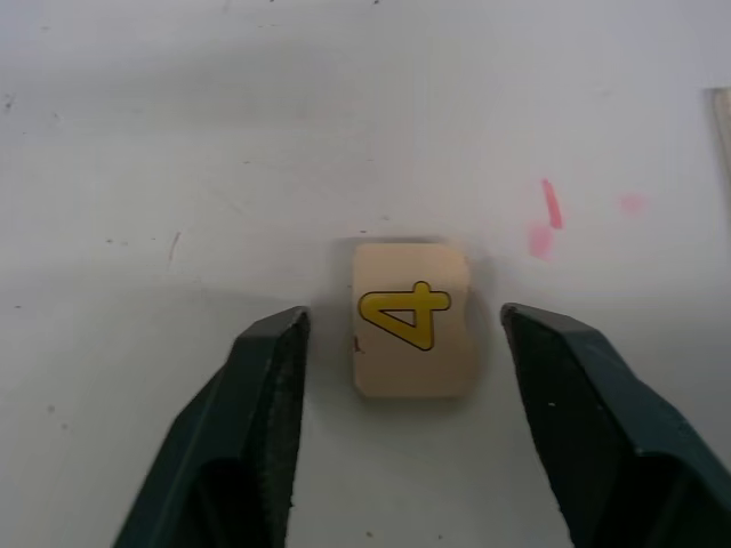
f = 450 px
Question: Could you tell me how far apart pixel (384,333) and pixel (246,159) really are?
a: 0.017 m
b: 0.059 m
c: 0.031 m
Answer: b

Question: Checking: how far is pixel (493,284) from my camera right now?
a: 0.109 m
b: 0.062 m
c: 0.332 m
d: 0.190 m
Answer: a

Question: Which would the camera see as farther away: pixel (290,210) or pixel (440,485)?
a: pixel (290,210)
b: pixel (440,485)
Answer: a

Question: Give me the depth of pixel (708,243).
a: 0.056 m
b: 0.081 m
c: 0.116 m
Answer: c

Question: At what distance from the camera does pixel (160,346) appear?
a: 0.203 m
b: 0.145 m
c: 0.285 m
d: 0.103 m
Answer: d

